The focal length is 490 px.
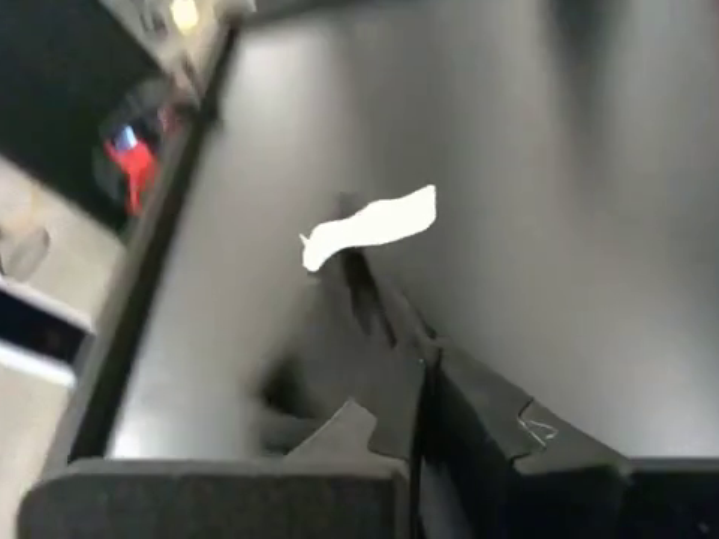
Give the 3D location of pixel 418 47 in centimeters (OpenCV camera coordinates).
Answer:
(5.0, -18.8, 40.8)

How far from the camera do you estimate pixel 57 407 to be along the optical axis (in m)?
1.570

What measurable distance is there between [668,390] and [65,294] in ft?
6.775

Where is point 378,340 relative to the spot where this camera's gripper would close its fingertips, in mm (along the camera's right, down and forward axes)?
(-4, 22, 177)

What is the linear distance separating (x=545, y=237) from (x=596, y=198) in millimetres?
38

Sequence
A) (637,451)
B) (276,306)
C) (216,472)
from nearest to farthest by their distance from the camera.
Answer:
(216,472)
(637,451)
(276,306)

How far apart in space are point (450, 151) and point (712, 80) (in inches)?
6.54

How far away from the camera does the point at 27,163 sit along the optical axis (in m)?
1.394

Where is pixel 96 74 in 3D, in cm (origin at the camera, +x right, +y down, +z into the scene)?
(-79.2, -59.0, 149.8)

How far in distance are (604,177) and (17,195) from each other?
2.741m

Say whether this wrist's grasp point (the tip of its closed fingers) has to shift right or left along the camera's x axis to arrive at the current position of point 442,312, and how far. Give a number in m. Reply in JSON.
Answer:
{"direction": "right", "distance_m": 0.033}

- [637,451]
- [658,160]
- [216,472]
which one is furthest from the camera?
[658,160]

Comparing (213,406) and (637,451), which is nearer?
(637,451)

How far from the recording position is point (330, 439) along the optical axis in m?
0.063

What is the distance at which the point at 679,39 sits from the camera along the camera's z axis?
1.021 ft

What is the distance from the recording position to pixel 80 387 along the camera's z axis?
1.130 ft

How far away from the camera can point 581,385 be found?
232 mm

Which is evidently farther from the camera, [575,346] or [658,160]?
[658,160]

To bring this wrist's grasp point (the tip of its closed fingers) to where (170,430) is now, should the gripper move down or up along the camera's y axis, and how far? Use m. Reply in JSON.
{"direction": "down", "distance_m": 0.083}

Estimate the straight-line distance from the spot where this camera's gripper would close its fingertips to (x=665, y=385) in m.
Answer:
0.171

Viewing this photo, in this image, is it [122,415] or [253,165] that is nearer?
[122,415]

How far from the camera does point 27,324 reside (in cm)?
117.7

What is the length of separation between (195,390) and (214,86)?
31.6cm

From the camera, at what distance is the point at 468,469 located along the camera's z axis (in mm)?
73

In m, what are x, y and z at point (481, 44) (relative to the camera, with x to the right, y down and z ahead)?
(0.097, -0.179, 0.381)

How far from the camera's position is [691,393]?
21.2 cm

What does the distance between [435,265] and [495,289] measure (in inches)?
1.63
